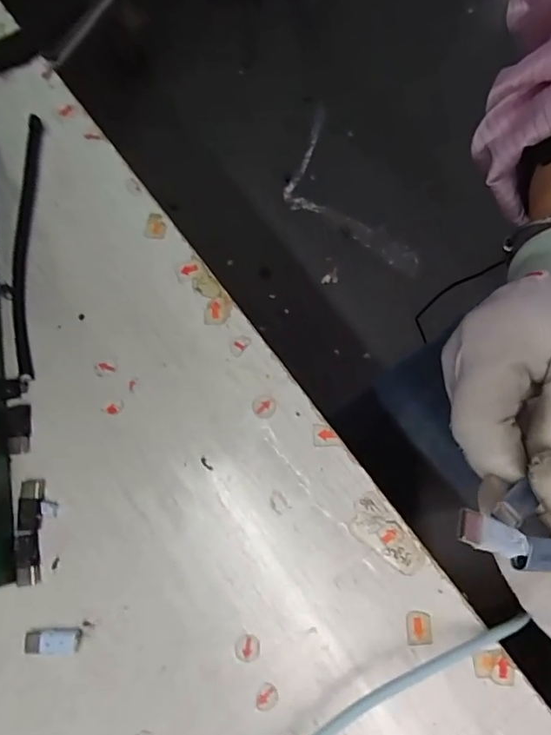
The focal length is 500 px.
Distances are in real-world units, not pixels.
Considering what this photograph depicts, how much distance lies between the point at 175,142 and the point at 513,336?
110.8 centimetres

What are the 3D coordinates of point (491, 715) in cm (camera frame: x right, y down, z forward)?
(8.0, 12.9, 16.5)

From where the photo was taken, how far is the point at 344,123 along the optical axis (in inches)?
42.73

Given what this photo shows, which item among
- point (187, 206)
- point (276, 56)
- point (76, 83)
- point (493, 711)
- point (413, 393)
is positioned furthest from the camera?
point (276, 56)

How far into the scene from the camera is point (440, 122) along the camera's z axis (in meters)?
1.036

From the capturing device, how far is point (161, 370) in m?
0.220

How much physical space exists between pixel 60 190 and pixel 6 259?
0.132 ft

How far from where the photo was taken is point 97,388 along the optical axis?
22.3cm

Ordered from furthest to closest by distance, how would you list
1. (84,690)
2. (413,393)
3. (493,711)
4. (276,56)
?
(276,56)
(413,393)
(84,690)
(493,711)

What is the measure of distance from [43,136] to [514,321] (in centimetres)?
22.9

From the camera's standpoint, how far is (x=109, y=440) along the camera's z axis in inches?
8.49

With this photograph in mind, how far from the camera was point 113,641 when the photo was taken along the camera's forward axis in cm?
19.4

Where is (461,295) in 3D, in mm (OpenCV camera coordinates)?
(354, -132, 920)

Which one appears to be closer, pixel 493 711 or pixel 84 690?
pixel 493 711

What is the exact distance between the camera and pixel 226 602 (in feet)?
0.628

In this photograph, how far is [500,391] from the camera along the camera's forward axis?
170 mm

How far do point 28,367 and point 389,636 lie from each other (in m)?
0.186

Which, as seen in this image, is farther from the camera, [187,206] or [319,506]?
[187,206]

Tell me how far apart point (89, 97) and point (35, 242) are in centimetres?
94.1

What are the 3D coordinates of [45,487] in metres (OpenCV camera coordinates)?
(-0.092, 0.051, 0.213)

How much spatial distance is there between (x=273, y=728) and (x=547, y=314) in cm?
18.6

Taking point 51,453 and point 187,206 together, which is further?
point 187,206

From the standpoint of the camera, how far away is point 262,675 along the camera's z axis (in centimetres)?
18.2
